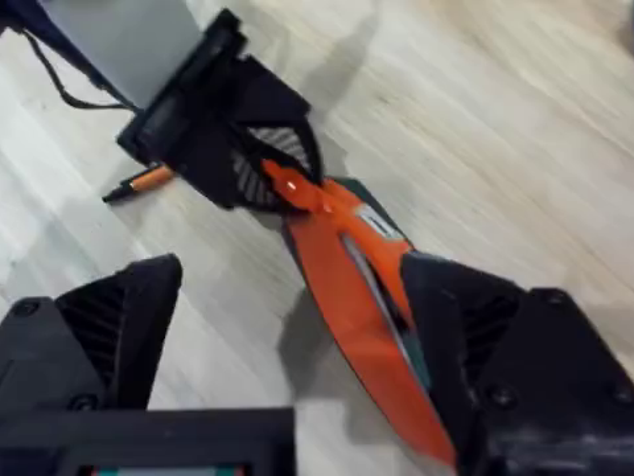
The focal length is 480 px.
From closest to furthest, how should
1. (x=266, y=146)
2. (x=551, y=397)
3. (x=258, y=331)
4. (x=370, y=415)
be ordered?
(x=551, y=397) < (x=266, y=146) < (x=370, y=415) < (x=258, y=331)

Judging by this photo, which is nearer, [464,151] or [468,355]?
[468,355]

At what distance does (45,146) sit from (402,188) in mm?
352

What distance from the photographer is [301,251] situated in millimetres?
347

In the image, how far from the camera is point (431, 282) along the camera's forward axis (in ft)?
0.535

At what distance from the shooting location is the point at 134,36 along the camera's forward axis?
228 millimetres

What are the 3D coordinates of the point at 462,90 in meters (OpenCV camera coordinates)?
(0.117, -0.119, 0.396)

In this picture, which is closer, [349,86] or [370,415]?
[370,415]

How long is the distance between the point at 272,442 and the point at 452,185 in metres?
0.324

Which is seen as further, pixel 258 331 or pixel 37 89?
pixel 37 89

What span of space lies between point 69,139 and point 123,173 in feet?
0.245

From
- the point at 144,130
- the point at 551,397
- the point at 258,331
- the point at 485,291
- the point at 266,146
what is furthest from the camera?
the point at 258,331

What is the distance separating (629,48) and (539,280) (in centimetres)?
19.0

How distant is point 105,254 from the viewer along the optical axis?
43.6cm

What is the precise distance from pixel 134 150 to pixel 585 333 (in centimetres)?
23.5

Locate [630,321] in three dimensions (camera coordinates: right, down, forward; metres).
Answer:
(0.217, 0.058, 0.351)

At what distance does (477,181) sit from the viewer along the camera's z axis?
38.4 centimetres

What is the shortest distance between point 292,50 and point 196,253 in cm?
20.0

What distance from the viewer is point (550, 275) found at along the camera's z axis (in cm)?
36.4

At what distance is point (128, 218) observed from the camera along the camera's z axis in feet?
1.434

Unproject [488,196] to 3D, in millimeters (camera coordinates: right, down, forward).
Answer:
(131, -32, 380)

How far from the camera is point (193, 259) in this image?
419 millimetres

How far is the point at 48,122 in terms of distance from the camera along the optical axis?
471 mm
